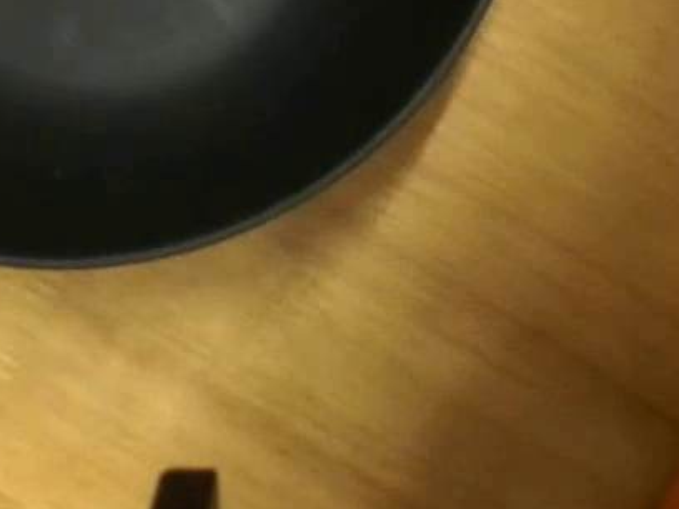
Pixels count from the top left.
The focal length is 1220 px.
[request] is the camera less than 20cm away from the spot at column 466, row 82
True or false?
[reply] false
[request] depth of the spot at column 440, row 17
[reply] Roughly 24.0cm from the viewpoint.
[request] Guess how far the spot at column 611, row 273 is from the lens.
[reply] Roughly 28.9cm.
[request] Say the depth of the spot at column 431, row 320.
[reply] I'd estimate 28.8cm.
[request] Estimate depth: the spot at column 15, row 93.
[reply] Around 28.5cm.
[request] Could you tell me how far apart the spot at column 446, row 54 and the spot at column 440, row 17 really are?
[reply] My estimate is 1.5cm.
